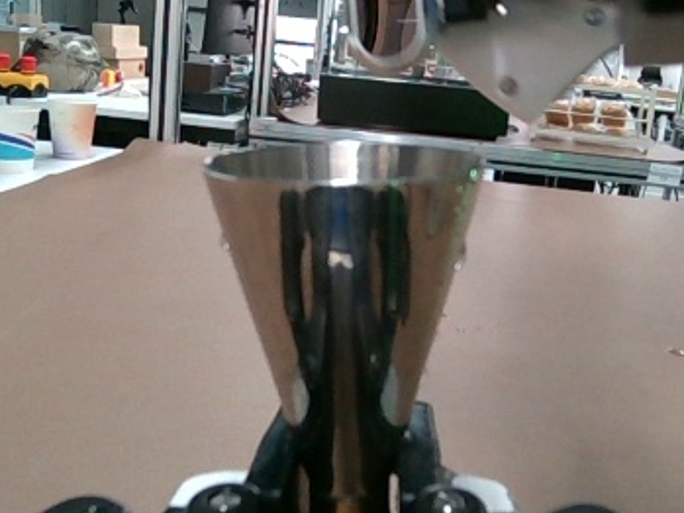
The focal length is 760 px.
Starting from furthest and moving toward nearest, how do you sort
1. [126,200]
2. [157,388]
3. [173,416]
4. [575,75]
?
[126,200], [157,388], [173,416], [575,75]

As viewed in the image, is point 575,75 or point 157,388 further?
point 157,388

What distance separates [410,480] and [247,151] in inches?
2.43

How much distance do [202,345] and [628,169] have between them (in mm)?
1568

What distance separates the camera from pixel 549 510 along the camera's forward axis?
1.177ft

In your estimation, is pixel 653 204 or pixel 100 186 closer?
pixel 100 186

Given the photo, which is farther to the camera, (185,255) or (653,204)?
(653,204)

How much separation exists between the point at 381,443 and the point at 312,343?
2.5cm

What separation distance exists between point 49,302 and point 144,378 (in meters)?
0.148

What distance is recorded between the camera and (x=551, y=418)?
1.470 ft

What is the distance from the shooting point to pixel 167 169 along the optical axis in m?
1.090

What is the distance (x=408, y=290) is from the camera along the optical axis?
10.6 centimetres

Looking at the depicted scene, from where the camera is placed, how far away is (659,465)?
0.404m

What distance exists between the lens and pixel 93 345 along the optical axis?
19.69 inches

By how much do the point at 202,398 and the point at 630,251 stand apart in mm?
592

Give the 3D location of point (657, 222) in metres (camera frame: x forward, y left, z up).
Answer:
(1.037, -0.444, 0.048)

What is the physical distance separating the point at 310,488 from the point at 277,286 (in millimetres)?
43

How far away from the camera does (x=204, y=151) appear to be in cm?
126.9

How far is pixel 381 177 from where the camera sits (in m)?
0.130

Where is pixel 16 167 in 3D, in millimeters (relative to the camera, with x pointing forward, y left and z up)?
(1055, 439, 123)

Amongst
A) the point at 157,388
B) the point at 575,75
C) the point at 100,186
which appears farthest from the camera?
the point at 100,186

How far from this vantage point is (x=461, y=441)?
416 mm

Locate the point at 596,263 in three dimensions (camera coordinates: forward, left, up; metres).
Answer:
(0.798, -0.273, -0.007)
